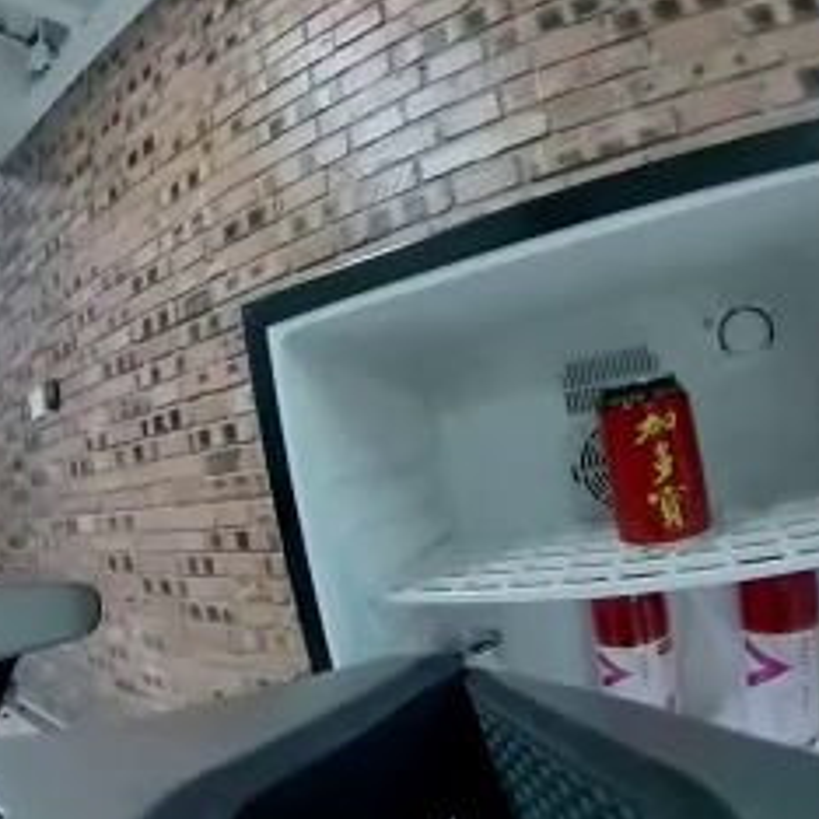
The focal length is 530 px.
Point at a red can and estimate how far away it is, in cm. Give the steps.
Location: (656, 463)
Opposite edges: (610, 470), (699, 454)
Size in the image = √((699 - 610)² + (470 - 454)²) = 90 px
True size ≈ 6.1 cm
Depth = focal length × true size / size in the image = 530 × 6.1 / 90 = 35.9 cm
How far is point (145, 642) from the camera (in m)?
1.286
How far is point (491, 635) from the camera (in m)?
0.424
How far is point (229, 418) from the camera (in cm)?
107.7
